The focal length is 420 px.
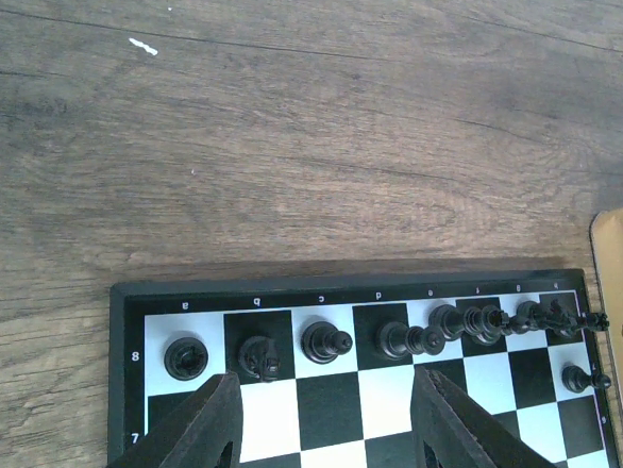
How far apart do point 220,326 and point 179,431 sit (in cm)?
12.2

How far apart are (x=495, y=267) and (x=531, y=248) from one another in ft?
0.119

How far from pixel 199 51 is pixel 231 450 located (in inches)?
8.31

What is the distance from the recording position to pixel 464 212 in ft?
0.876

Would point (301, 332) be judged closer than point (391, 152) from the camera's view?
Yes

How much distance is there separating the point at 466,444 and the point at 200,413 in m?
0.044

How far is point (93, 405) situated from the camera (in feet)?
0.580

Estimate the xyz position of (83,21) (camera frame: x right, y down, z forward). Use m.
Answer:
(-0.115, -0.107, 0.216)

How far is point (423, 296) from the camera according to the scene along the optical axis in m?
0.222

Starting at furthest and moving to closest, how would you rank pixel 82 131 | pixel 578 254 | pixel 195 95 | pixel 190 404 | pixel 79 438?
pixel 578 254 → pixel 195 95 → pixel 82 131 → pixel 79 438 → pixel 190 404

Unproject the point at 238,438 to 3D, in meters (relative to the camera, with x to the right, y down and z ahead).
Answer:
(-0.017, 0.047, 0.094)

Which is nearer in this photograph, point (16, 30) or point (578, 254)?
point (16, 30)

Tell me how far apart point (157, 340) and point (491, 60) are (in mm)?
298

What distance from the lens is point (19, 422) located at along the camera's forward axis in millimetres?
168

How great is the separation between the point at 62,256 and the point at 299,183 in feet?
0.394

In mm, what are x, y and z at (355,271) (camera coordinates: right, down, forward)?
(25, 21, 232)

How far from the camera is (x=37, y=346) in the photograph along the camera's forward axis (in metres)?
0.176

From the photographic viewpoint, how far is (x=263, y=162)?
229 millimetres

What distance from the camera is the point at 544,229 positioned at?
28.7cm

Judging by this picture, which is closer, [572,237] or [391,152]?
[391,152]

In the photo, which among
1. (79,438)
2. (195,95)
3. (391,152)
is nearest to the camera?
(79,438)

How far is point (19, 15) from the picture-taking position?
206 millimetres

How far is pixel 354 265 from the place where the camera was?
0.762 feet
